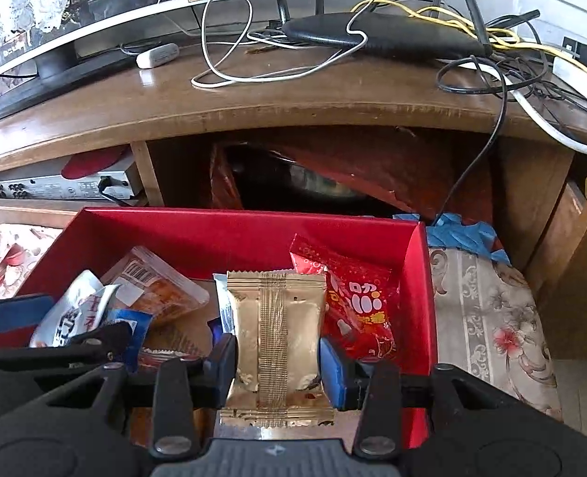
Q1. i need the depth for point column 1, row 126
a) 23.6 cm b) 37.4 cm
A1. b)

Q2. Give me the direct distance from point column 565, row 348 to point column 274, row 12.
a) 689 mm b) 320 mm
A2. a)

